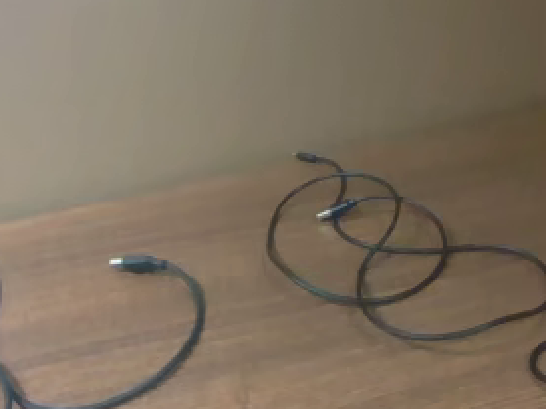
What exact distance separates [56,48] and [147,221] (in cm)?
17.3

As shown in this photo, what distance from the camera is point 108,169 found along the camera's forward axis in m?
0.62

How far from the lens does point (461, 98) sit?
0.67 metres

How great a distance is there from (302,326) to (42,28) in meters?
0.35

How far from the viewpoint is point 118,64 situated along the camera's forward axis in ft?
1.91

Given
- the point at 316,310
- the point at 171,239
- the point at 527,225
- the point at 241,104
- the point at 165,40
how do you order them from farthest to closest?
the point at 241,104 > the point at 165,40 > the point at 171,239 > the point at 527,225 > the point at 316,310

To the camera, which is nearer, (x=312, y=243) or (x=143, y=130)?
(x=312, y=243)

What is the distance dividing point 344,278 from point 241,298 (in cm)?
7.3

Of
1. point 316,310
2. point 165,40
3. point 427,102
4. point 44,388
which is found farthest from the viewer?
point 427,102

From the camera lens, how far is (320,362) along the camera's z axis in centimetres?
38.2

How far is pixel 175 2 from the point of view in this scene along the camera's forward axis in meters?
0.57

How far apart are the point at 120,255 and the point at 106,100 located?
0.511ft

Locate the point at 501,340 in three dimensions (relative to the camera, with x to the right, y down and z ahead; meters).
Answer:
(0.133, 0.079, 0.378)

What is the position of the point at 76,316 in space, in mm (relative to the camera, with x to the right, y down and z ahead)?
(-137, 78, 456)

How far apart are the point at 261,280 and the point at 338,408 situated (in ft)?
0.45

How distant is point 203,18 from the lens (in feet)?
1.91

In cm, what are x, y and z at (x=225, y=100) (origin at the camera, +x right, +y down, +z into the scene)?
(-4.6, -10.0, 61.5)

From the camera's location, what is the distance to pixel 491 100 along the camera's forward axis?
677mm

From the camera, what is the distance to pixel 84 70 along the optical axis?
1.894 feet

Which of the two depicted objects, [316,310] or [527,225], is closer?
[316,310]

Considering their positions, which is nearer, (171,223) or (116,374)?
(116,374)

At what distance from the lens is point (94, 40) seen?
569 millimetres

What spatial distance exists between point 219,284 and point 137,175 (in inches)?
8.00
